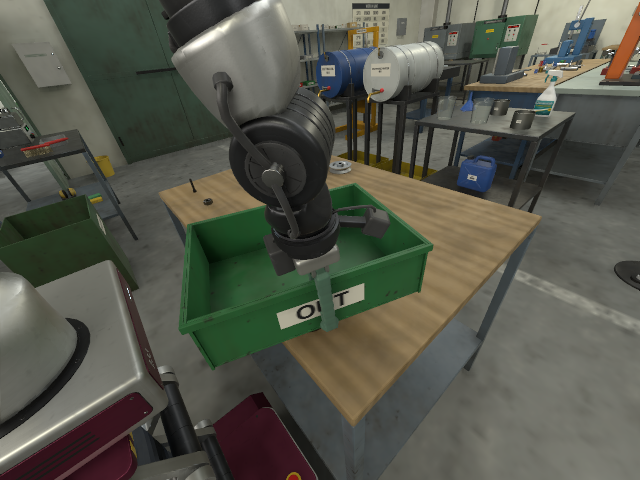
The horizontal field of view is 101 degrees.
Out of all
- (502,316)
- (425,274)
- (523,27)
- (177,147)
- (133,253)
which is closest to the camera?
(425,274)

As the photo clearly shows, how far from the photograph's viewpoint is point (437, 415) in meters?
1.13

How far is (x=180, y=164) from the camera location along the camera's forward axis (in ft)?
13.87

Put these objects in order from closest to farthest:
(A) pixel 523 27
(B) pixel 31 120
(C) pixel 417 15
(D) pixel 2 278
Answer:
(D) pixel 2 278 → (B) pixel 31 120 → (A) pixel 523 27 → (C) pixel 417 15

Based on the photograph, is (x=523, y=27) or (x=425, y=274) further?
(x=523, y=27)

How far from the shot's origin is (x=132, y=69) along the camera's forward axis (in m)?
4.02

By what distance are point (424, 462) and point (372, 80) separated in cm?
255.2

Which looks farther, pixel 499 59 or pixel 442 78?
pixel 442 78

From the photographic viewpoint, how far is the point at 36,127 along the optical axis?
3.66m

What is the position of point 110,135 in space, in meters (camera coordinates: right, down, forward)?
(-3.301, -1.647, 4.195)

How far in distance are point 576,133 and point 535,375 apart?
219.2 cm

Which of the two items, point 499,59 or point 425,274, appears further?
point 499,59

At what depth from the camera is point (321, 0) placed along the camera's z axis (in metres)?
5.46

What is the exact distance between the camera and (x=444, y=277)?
0.62 metres

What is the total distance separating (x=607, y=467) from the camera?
958mm

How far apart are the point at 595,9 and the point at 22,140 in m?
9.16

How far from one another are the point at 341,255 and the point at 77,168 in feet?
17.46

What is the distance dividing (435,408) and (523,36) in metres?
7.80

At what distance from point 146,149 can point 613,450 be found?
5.86 metres

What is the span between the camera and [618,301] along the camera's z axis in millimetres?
1513

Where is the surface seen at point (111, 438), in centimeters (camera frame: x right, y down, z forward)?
(-23.7, 22.6, 30.2)

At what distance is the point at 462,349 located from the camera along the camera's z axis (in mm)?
1101

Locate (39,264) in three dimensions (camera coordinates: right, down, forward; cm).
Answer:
(-160.7, 14.0, 152.5)
